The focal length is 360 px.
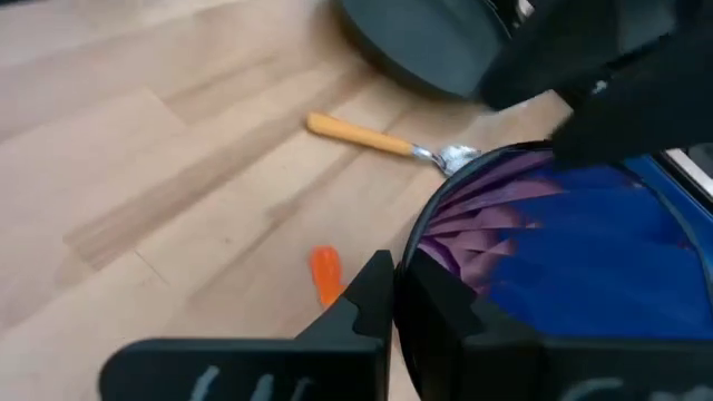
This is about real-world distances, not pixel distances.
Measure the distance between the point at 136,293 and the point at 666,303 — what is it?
0.785 feet

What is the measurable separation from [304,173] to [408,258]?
199 millimetres

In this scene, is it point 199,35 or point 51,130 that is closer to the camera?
point 51,130

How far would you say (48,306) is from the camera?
7.19 inches

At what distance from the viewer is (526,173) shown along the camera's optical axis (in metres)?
0.12

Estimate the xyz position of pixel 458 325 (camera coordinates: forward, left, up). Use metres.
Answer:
(0.062, -0.017, -0.021)

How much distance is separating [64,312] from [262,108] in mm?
187

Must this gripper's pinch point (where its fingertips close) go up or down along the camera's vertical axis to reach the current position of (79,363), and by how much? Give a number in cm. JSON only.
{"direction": "down", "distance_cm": 6.1}

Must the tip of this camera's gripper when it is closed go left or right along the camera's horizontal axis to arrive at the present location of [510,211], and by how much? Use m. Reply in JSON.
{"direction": "right", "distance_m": 0.044}

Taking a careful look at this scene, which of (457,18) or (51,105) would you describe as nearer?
(51,105)

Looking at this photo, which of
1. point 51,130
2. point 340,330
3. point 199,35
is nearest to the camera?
point 340,330

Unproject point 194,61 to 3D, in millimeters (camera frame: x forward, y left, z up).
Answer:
(286, 131, 113)

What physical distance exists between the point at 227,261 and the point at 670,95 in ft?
0.73

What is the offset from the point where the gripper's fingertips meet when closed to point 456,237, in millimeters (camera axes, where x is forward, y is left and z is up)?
(18, -24, 6)

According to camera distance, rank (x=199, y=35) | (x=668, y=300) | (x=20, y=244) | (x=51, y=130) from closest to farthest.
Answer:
(x=668, y=300) < (x=20, y=244) < (x=51, y=130) < (x=199, y=35)

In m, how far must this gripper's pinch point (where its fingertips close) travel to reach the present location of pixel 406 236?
0.19

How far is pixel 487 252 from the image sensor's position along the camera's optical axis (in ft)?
0.43

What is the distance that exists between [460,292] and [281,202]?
0.20 meters

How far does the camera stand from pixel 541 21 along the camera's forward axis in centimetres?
12.2

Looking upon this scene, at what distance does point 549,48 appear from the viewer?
127 mm

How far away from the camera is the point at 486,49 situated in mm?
463

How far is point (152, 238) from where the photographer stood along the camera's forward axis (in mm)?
217

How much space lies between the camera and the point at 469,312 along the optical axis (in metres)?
0.07

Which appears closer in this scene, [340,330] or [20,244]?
[340,330]

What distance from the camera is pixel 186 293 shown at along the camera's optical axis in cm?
21.2

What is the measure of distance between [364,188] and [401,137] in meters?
0.08

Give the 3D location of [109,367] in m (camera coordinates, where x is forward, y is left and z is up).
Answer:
(0.036, 0.025, -0.016)
